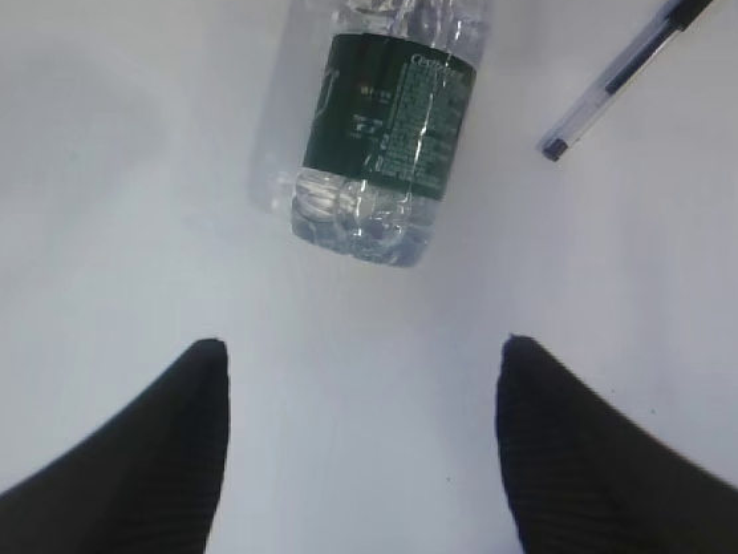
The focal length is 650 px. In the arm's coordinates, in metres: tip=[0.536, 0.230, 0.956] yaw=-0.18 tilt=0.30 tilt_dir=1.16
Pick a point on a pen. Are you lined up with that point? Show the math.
Pen: at (669, 28)
Where the gripper would land: (329, 254)
Offset right in the image: about 0.155 m
Offset up in the image: about 0.103 m
Image right, in the arm's axes = (cos(yaw), sin(yaw)) = (cos(-0.18), sin(-0.18)) = (0.984, -0.179)
Image up, in the arm's axes = (-sin(yaw), cos(yaw)) = (0.179, 0.984)
Move = offset right * image right + offset up * image up = 0.155 * (0.984, -0.179) + 0.103 * (0.179, 0.984) = (0.171, 0.074) m
New position = tip + move = (0.536, 0.230) + (0.171, 0.074) = (0.707, 0.304) m
Length of the move = sqrt(0.171^2 + 0.074^2) = 0.186 m
Lined up (within 0.02 m)? 0.186 >= 0.02, so no
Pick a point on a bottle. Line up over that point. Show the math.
Bottle: at (390, 116)
Where the gripper would land: (329, 254)
Offset right in the image: about 0.020 m
Offset up in the image: about 0.058 m
Image right, in the arm's axes = (cos(yaw), sin(yaw)) = (cos(-0.18), sin(-0.18)) = (0.984, -0.179)
Image up, in the arm's axes = (-sin(yaw), cos(yaw)) = (0.179, 0.984)
Move = offset right * image right + offset up * image up = 0.020 * (0.984, -0.179) + 0.058 * (0.179, 0.984) = (0.030, 0.053) m
New position = tip + move = (0.536, 0.230) + (0.030, 0.053) = (0.566, 0.283) m
Length of the move = sqrt(0.030^2 + 0.053^2) = 0.061 m
Lined up to begin with (within 0.02 m)? 0.061 >= 0.02, so no
